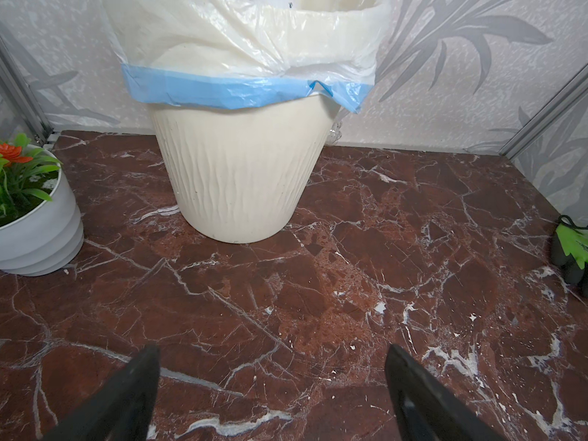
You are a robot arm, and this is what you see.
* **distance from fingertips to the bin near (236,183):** 0.213m
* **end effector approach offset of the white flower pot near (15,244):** 0.162m
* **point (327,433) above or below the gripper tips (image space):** below
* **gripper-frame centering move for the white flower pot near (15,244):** left: 0.264m, then down: 0.049m
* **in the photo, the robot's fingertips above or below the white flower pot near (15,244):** below
